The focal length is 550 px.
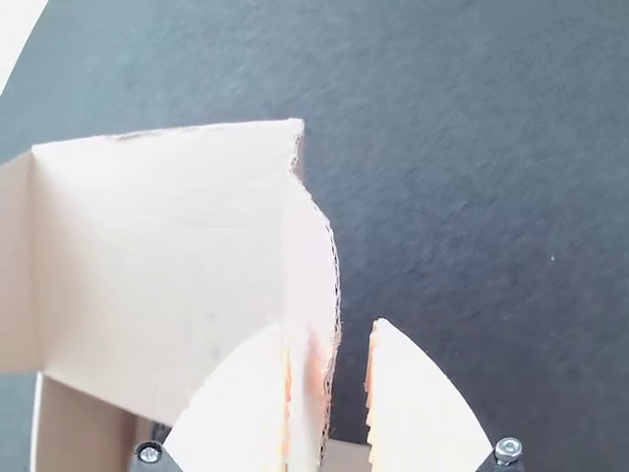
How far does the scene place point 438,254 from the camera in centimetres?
28.4

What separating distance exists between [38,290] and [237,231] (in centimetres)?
13.1

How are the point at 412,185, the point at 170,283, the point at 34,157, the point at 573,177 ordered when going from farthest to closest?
the point at 412,185
the point at 573,177
the point at 34,157
the point at 170,283

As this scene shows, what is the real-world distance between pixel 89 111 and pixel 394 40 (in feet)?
0.926

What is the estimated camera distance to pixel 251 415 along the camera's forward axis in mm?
113

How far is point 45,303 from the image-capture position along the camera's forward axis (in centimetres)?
24.5

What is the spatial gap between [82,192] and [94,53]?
31.8cm

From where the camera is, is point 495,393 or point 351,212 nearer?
point 495,393

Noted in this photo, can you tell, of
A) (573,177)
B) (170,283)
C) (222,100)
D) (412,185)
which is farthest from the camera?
(222,100)

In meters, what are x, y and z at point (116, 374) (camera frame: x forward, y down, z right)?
(0.226, 0.058, -0.094)

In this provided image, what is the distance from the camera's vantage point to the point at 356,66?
34.1cm

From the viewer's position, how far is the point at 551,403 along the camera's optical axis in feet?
0.779

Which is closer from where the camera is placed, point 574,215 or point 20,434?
point 574,215

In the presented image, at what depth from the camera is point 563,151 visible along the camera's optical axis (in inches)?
10.70

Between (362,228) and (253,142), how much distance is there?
128mm

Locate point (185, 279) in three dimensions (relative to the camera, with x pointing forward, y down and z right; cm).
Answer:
(20.6, 1.3, -5.3)

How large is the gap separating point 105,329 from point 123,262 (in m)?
0.035

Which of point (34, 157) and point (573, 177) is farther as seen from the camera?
point (573, 177)

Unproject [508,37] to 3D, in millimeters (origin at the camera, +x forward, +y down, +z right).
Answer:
(304, -134, 120)

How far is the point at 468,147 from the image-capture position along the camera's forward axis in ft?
0.968

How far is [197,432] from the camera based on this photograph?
10.7cm

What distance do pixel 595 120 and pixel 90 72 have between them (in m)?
0.442

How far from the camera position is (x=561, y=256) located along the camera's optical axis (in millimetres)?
257
